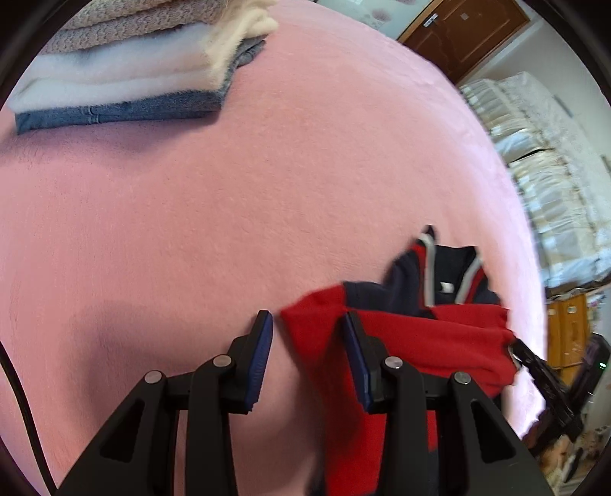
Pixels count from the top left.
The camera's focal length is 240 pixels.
Input: How far away does pixel column 182, row 115 sit from the point where this was shot? Measure in mm. Answer in a sentence.
Output: Pixel column 182, row 115 lies at roughly 143 mm from the camera.
Input: Depth estimate for pixel column 264, row 299, please. Measure in mm. Answer in a sentence.
Output: The range from the camera to pixel column 264, row 299 is 129 mm.
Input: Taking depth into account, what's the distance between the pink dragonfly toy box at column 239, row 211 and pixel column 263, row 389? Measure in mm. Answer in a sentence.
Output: I can't see the pink dragonfly toy box here.
Input: Please give distance of pixel column 348, row 329 from the jacket at column 313, row 328. Measure in mm. Answer in a sentence.
Output: The segment joining pixel column 348, row 329 and the jacket at column 313, row 328 has a length of 25 mm.
